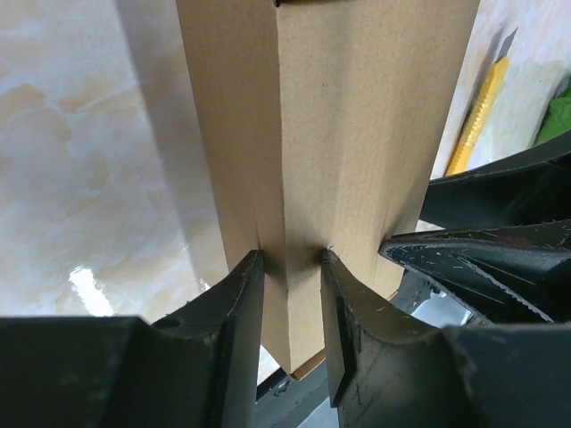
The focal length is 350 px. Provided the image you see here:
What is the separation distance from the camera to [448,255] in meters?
0.16

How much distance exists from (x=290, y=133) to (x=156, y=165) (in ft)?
0.19

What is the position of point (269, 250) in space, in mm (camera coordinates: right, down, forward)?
(-8, 14, 133)

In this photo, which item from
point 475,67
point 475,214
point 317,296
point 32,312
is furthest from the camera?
point 475,67

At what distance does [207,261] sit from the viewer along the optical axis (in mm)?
172

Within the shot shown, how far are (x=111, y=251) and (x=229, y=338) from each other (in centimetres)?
8.8

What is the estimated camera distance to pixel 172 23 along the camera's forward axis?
0.11 meters

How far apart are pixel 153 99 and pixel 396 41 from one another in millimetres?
81

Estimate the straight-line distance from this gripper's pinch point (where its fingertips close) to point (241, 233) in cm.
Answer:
2.4

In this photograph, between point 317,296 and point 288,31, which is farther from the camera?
point 317,296

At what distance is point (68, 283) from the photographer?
0.13m

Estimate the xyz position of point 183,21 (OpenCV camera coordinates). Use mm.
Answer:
(-33, -60, 107)

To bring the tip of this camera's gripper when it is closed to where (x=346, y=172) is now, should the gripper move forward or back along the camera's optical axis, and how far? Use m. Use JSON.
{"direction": "back", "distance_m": 0.024}

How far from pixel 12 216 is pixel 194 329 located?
7.8 centimetres

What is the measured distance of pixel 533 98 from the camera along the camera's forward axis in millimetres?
419

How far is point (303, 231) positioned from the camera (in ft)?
0.41

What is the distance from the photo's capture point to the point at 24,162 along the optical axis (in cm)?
10.0

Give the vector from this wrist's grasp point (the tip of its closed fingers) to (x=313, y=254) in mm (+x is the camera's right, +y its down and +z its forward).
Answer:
(8, -3, -11)

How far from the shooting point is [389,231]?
0.18 metres

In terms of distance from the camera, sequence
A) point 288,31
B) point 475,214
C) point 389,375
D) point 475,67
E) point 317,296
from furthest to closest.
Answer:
point 475,67 > point 475,214 > point 317,296 > point 288,31 > point 389,375

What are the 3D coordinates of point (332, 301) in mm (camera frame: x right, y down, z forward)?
(12, 24, 96)

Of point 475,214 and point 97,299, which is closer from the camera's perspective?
point 97,299

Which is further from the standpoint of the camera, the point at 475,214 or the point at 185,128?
the point at 475,214

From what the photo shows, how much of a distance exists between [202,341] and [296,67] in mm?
68

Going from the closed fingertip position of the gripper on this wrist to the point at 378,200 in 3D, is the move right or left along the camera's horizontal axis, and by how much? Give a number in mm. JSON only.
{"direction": "right", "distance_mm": 38}

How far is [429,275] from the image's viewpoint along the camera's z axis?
177 mm

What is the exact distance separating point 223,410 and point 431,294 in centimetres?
50.3
